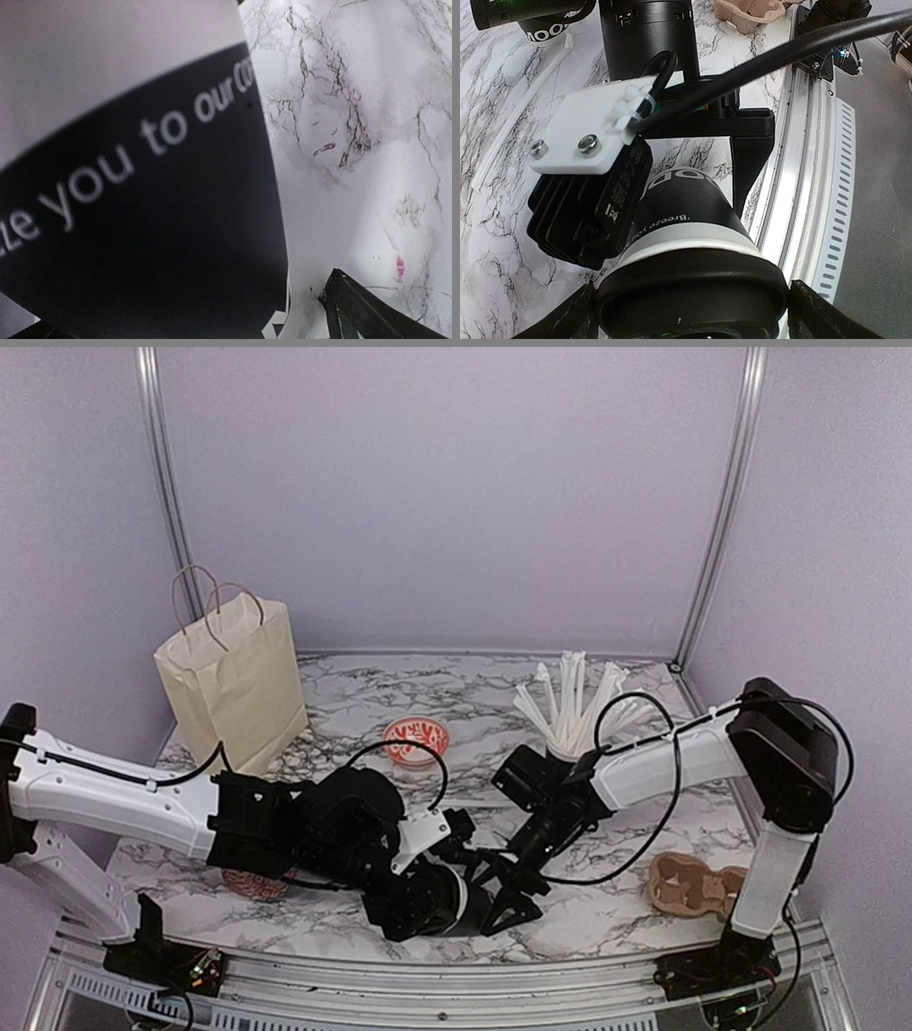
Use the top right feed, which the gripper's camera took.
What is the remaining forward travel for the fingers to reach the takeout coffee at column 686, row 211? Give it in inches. 0.7
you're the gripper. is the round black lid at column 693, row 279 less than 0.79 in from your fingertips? No.
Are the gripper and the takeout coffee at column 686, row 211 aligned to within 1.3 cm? No.
